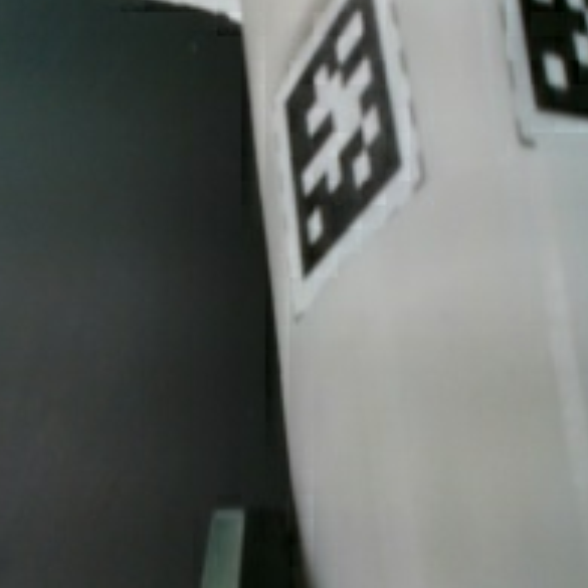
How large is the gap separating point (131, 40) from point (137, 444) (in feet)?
0.437

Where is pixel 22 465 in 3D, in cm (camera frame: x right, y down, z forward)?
(-10.5, 3.7, 18.5)

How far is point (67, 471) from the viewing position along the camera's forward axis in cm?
17.5

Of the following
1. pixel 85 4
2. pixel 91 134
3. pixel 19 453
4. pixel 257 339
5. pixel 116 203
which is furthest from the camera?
pixel 85 4

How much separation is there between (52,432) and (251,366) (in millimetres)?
84

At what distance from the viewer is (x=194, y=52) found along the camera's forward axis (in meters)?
0.221

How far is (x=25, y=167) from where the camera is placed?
248 mm

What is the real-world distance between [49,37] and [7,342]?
0.394 feet

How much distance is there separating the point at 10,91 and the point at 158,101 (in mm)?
119

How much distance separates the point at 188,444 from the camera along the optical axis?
6.18 inches

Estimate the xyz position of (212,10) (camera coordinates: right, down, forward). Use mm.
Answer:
(-38, -75, 225)

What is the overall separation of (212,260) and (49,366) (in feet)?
0.246

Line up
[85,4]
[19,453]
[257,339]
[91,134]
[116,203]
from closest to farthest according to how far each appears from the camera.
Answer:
1. [257,339]
2. [19,453]
3. [116,203]
4. [91,134]
5. [85,4]

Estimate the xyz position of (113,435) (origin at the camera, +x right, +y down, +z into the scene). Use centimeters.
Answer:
(-6.5, 2.9, 17.1)

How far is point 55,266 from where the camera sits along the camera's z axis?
213 mm

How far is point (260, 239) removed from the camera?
17.3 centimetres

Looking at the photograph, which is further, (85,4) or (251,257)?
(85,4)

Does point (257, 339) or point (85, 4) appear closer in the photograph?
point (257, 339)

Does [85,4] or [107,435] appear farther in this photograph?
[85,4]

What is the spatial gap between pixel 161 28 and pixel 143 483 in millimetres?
136

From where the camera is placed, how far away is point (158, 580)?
0.147 metres

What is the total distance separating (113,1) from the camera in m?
0.265

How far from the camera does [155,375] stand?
6.76 inches
